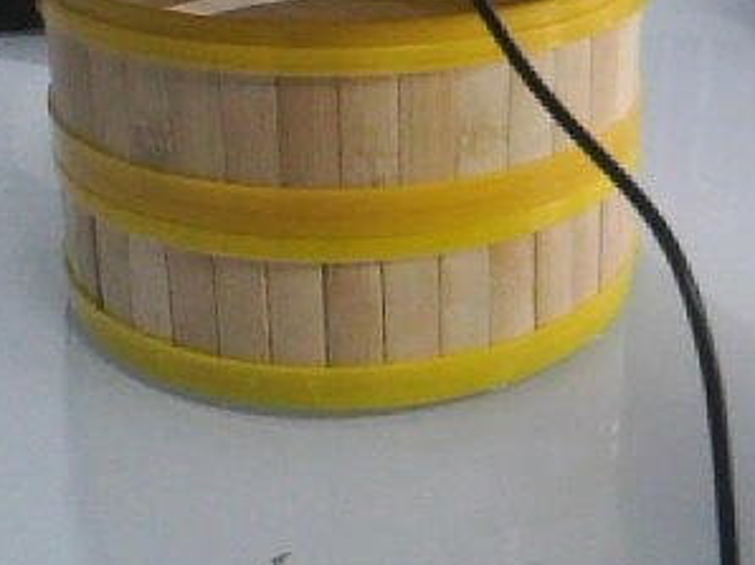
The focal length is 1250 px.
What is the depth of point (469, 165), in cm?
38.0
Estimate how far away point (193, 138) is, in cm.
37.5
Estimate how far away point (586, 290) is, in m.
0.43
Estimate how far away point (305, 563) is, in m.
0.34
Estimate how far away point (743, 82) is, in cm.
68.9
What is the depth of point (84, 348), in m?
0.44
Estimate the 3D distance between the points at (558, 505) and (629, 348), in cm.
9.1
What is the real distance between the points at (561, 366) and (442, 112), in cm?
10.9
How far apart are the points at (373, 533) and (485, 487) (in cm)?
3.8
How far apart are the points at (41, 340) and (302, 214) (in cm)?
13.5
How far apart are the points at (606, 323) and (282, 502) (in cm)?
14.5
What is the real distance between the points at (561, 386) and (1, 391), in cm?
18.9
